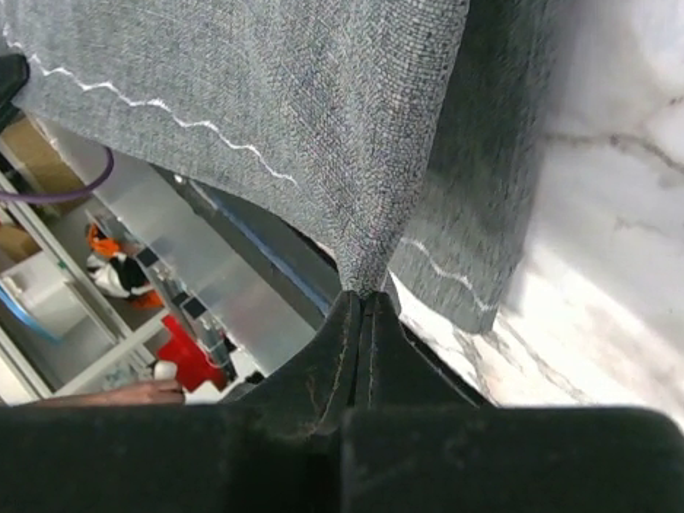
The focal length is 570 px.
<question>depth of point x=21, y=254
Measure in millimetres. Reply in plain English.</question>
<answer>From the lens, point x=21, y=254 is about 2351 mm away.</answer>
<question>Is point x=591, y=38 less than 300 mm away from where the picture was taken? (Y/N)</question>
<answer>Y</answer>
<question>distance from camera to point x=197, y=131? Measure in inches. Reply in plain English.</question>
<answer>Looking through the camera, point x=197, y=131 is about 8.4 in away.</answer>
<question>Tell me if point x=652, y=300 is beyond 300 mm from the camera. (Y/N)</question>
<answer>N</answer>
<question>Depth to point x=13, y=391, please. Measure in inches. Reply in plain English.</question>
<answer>Measured from the camera, point x=13, y=391 is 81.9 in away.</answer>
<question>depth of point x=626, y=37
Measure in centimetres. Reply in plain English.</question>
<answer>Point x=626, y=37 has a depth from the camera of 11.1 cm.</answer>
